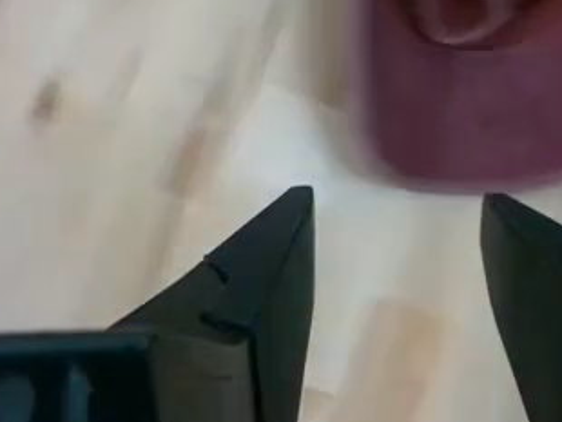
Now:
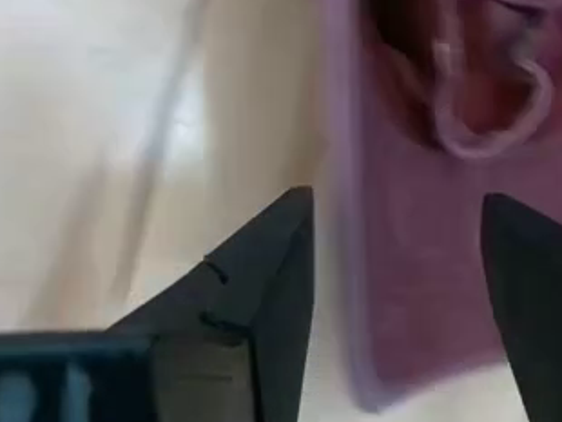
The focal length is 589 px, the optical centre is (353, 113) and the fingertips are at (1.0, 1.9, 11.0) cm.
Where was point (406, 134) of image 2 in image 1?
[407, 36]
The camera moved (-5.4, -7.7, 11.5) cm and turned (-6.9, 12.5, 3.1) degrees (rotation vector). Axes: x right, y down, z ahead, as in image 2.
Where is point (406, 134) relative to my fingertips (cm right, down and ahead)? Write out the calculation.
Same point in image 1: (407, 36)
Lens distortion: small
With the camera's turn undone = (407, 36) rotated by (6.9, -12.5, -3.1) degrees = (271, -38)
Disparity in y = -38 - 134 = -172 px
Pixels from centre = -38 - 113 = -151 px
Depth = (focal length * move down - pixels from centre * move ahead) / disparity = (589 * (-7.7) - (-151) * 11.5) / (-172) = (-4535.3 - (-1736.5)) / (-172) = -2798.8 / (-172) = 16.3 cm
Right of the camera = (x - centre x) * depth / focal length = (406 - 353) * 16.3 / 589 = 1.5 cm
Down from the camera = (y - centre y) * depth / focal length = (134 - 113) * 16.3 / 589 = 0.6 cm
From the fingertips = (right, down, depth) - fingertips = (1.5, 0.6, 16.3) - (1.0, 1.9, 11.0) = (0.5, -1.3, 5.3) cm
If I closed now, would that point be between the fingertips? no
